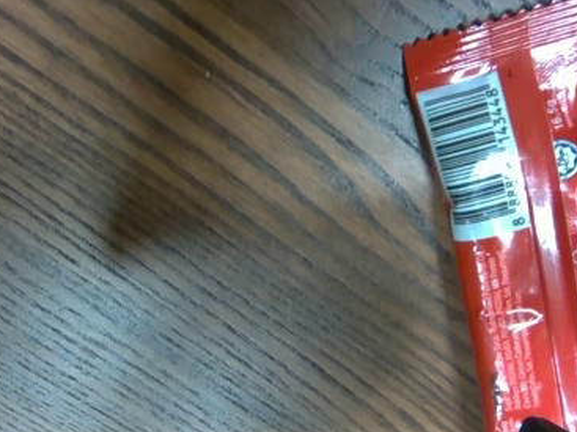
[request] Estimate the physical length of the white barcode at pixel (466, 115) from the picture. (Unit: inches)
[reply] About 1.3 in
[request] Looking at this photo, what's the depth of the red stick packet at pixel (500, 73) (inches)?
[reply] About 3.9 in
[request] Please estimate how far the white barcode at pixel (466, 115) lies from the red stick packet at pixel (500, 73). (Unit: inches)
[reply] About 0.4 in
